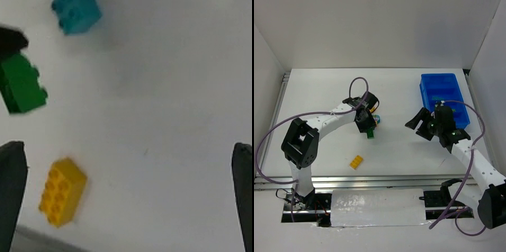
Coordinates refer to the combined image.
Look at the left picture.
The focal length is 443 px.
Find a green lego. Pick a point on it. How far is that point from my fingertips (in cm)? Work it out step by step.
Where the fingertips would meet: at (127, 152), depth ≈ 14.9 cm
Green lego: at (20, 83), depth ≈ 30.7 cm
Forward = object depth - fingertip depth = 30.7 - 14.9 = 15.8 cm
Right of the fingertips ≈ -8.1 cm
Down from the fingertips ≈ -2.7 cm
Total distance = √(forward² + right² + down²) = √(15.8² + (-8.1)² + (-2.7)²) = 18.0 cm
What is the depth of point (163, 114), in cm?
32.6
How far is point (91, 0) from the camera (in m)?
0.35
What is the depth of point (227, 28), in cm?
27.5
